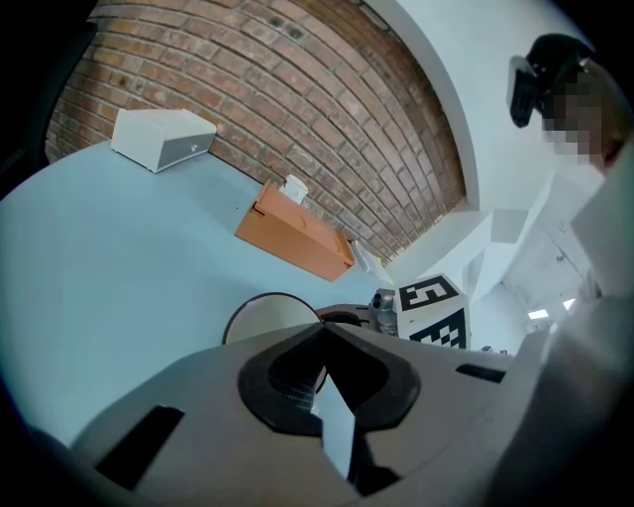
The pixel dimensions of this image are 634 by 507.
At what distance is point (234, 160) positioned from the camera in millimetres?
382

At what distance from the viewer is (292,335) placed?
0.088m

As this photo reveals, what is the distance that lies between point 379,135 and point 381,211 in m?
0.312

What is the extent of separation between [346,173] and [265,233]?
38.9 cm

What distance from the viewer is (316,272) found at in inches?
12.82

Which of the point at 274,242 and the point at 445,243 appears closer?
the point at 274,242

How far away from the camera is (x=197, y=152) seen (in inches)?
11.09

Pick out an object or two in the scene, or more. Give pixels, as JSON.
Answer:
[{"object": "white box", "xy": [158, 139]}]

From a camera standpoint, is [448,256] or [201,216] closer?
[201,216]

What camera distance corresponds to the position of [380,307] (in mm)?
149

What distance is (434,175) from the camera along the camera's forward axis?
0.537 meters

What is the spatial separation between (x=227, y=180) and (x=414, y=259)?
3.071 ft

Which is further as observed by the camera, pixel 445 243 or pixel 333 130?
pixel 445 243

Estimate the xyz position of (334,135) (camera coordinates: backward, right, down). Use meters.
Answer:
(-0.393, 0.046, -0.360)

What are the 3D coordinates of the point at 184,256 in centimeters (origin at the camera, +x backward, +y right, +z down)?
(-15.2, -17.1, 0.7)

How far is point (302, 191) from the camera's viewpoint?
402 millimetres

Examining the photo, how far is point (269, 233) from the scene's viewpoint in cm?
24.5

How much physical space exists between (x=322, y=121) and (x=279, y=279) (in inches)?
17.89
